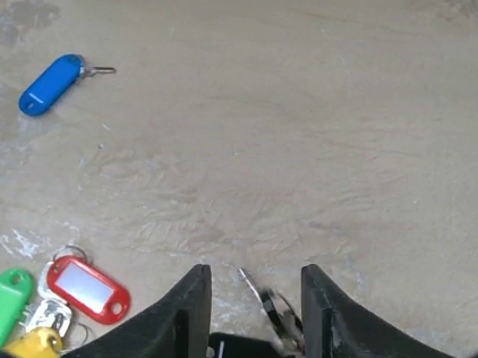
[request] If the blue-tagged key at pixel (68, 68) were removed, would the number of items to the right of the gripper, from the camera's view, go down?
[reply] no
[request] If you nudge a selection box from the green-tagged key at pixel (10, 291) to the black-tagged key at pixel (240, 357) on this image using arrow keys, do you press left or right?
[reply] right
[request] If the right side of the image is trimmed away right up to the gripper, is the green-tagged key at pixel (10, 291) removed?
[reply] no
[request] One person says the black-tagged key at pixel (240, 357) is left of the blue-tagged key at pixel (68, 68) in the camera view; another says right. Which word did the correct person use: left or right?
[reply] right
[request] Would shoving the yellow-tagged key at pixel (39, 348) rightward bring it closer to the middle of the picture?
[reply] yes
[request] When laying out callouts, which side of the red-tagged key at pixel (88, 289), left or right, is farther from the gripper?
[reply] left
